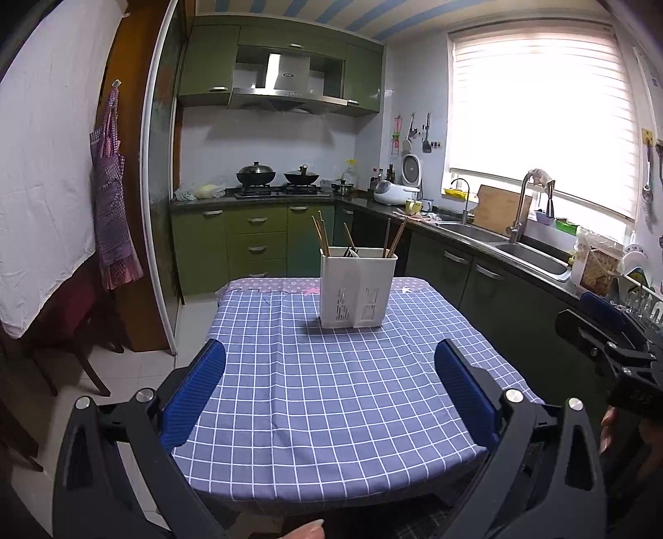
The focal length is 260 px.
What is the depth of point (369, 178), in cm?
231.5
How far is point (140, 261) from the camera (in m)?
1.063
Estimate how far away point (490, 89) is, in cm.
111.3
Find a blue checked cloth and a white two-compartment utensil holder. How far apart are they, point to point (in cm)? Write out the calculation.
Blue checked cloth: pixel (314, 418), depth ≈ 31.3 cm
White two-compartment utensil holder: pixel (355, 287), depth ≈ 48.6 cm
Gap across the image ≈ 18.8 cm
Depth gap = 48.6 - 31.3 = 17.3 cm
Distance = √(gap across the image² + depth gap²) = √(18.8² + 17.3²) = 25.5 cm
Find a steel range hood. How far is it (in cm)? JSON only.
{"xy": [286, 92], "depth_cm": 158.8}
